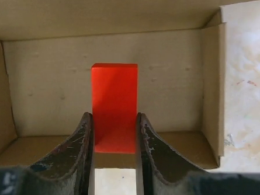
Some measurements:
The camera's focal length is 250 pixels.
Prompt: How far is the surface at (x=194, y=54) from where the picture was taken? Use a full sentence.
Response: Looking through the camera, the surface at (x=194, y=54) is about 21.0 centimeters away.

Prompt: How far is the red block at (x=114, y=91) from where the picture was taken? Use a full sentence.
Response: Looking through the camera, the red block at (x=114, y=91) is about 13.3 centimeters away.

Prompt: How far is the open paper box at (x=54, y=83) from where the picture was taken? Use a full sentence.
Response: Looking through the camera, the open paper box at (x=54, y=83) is about 22.3 centimeters away.

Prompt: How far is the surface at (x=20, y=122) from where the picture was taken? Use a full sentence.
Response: Looking through the camera, the surface at (x=20, y=122) is about 23.3 centimeters away.

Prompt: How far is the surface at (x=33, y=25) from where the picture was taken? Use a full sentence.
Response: Looking through the camera, the surface at (x=33, y=25) is about 17.5 centimeters away.

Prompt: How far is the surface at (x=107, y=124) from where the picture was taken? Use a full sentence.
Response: Looking through the camera, the surface at (x=107, y=124) is about 13.7 centimeters away.

